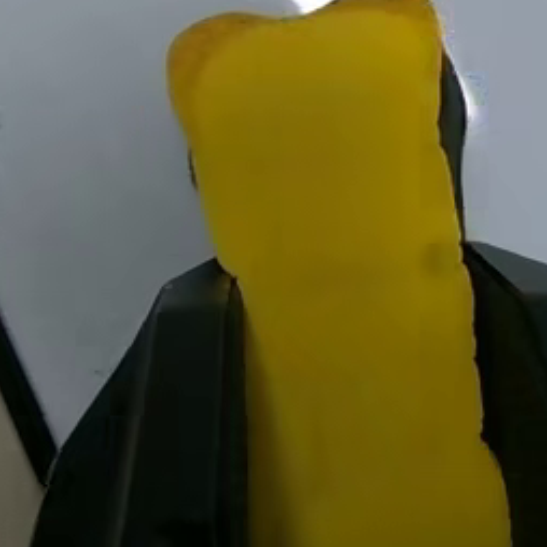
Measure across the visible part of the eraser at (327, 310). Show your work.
Real size ≈ 2.2 cm
Edges: (247, 324), (470, 287)
Apparent size = √((470 − 247)² + (324 − 287)²) = 226 px
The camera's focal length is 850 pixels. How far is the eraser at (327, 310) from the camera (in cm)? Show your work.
Depth = focal length × real size / apparent size = 850 × 2.2 / 226 = 8.3 cm
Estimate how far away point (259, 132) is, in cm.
8.8
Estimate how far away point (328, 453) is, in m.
0.080
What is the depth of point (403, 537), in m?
0.079
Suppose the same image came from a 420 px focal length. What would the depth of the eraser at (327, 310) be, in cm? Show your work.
Depth = focal length × real size / apparent size = 420 × 2.2 / 226 = 4.1 cm
